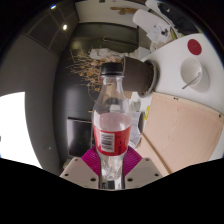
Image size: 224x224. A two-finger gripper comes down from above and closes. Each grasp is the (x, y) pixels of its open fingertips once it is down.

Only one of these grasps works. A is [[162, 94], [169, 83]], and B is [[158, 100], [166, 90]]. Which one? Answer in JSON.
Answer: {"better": "B", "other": "finger_hits_object"}

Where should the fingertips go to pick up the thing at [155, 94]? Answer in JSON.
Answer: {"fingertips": [[161, 99], [163, 91]]}

